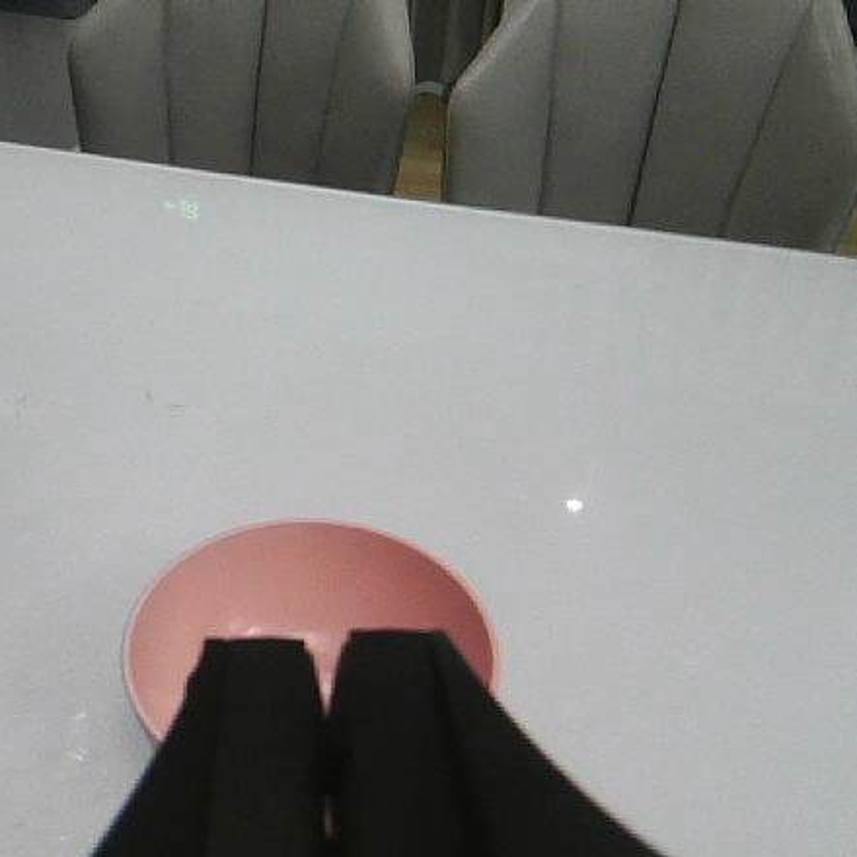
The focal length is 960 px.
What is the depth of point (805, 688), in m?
0.412
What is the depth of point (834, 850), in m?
0.350
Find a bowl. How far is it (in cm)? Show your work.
Pixel: (312, 583)
Edges: (126, 644), (470, 590)
Size in the image = sqrt((470 - 126)^2 + (644 - 590)^2) = 348 px
Real size ≈ 13.3 cm
Distance from the camera = focal length * real size / size in the image = 960 * 13.3 / 348 = 36.7 cm
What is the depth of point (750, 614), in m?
0.449
